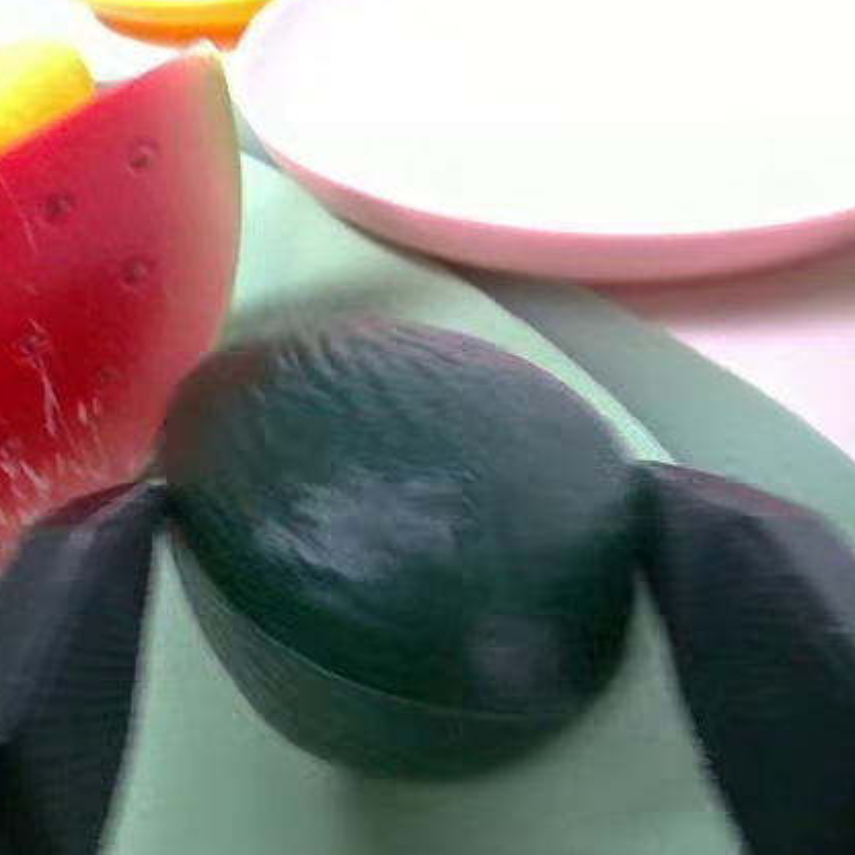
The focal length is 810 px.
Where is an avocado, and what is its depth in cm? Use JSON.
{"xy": [405, 506], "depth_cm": 8.3}
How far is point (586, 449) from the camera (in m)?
0.09
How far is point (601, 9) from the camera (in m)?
0.26
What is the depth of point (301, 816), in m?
0.11
